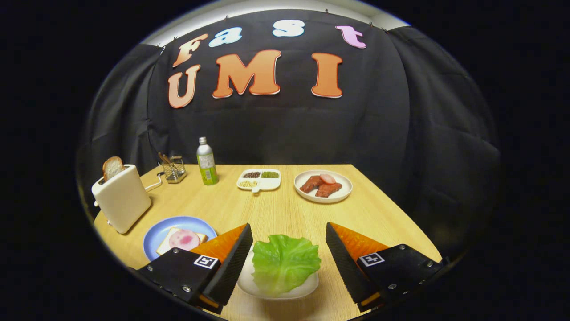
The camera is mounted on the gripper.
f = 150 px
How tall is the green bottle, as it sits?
18.7 centimeters
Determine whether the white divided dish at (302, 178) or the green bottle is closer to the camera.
the green bottle
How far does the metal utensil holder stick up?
10.5 centimeters
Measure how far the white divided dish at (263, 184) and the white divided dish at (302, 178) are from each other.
14.8 centimeters
